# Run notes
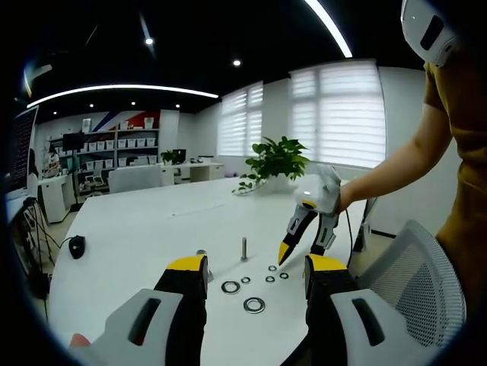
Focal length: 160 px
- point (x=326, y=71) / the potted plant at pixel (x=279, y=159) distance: 2.28 m
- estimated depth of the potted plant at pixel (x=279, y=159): 0.96 m
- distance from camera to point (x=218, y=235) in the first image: 0.45 m
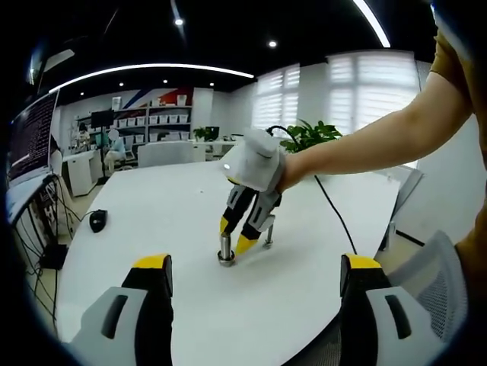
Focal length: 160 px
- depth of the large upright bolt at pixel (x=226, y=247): 0.27 m
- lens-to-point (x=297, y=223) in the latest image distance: 0.44 m
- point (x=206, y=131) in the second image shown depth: 3.54 m
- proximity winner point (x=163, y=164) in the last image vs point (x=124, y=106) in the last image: point (x=163, y=164) in the last image
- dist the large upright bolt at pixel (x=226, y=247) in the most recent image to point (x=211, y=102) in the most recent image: 5.88 m
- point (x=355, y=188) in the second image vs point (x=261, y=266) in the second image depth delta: 0.54 m
